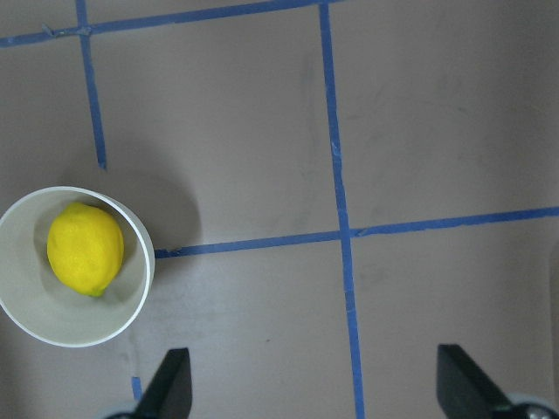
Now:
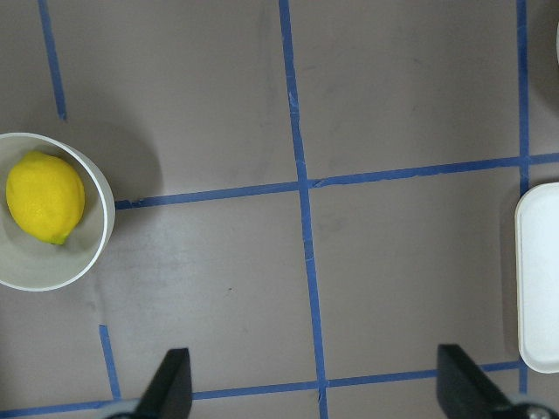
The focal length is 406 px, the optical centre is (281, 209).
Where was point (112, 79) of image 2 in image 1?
[153, 129]
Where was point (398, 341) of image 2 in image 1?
hidden
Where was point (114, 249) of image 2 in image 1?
[150, 299]
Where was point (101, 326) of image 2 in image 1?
[134, 378]
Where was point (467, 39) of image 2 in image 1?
[513, 88]
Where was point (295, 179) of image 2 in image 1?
[337, 228]
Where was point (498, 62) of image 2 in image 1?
[545, 111]
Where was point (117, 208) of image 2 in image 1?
[156, 258]
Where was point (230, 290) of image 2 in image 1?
[268, 342]
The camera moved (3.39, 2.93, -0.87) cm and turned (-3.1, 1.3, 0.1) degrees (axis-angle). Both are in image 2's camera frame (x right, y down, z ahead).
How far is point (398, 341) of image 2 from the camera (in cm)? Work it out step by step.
Match in image 1: hidden, so can't triangulate
Estimated depth ≈ 46.8 cm
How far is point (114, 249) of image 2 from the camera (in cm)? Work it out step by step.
Match in image 1: (150, 299)
Lens distortion: small
With the camera's turn undone = (150, 299) rotated by (3.1, -1.3, -0.1) degrees = (141, 277)
Shift in y = 277 - 249 = 28 px
Pixels from centre = 277 - 209 = 68 px
Depth = (focal length · move down - pixels from centre · move ahead) / shift = (406 · 2.93 - 68 · (-0.87)) / 28 = (1189.58 - (-59.16)) / 28 = 1248.74 / 28 = 44.6 cm
